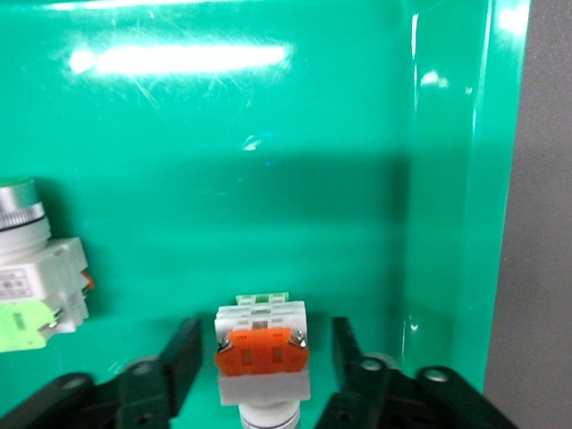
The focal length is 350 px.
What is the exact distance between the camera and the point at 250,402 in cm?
14.0

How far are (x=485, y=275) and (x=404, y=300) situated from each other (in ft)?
0.13

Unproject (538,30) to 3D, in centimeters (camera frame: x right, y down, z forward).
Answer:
(9.6, -7.2, 13.2)

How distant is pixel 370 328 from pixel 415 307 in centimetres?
2.4

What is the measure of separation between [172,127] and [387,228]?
0.321 ft

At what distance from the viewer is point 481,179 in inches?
4.59

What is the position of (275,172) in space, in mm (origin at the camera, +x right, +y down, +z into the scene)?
(-5, -19, 142)

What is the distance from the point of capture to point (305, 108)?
0.14m

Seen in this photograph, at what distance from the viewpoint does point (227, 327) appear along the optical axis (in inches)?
5.48

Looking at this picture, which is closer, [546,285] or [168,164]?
[168,164]

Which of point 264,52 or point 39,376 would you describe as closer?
point 264,52

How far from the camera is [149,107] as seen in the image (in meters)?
0.13

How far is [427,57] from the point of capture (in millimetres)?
124

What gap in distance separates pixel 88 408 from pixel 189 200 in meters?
0.08

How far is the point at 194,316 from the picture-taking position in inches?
6.28

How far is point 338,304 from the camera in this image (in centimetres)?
15.9

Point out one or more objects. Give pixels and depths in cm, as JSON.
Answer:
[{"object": "small grey-white blocky button", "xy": [261, 358], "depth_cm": 13.5}]
